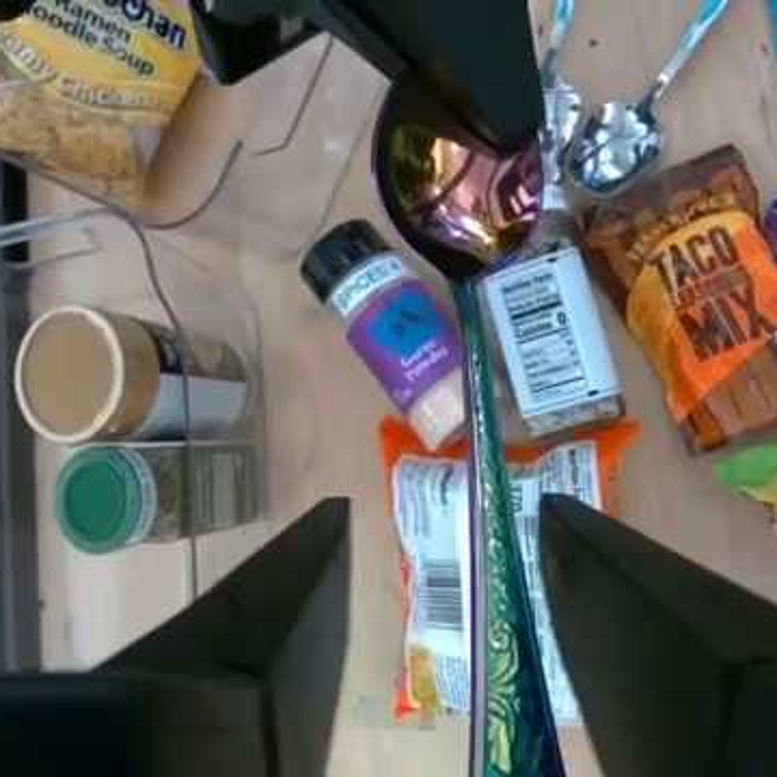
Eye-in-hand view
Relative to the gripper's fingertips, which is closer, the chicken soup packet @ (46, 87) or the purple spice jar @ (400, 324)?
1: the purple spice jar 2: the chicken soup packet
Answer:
1: the purple spice jar
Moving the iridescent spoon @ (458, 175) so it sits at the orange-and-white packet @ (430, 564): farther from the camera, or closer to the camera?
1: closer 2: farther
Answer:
2: farther
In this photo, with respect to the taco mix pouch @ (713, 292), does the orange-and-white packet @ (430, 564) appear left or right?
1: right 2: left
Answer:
2: left
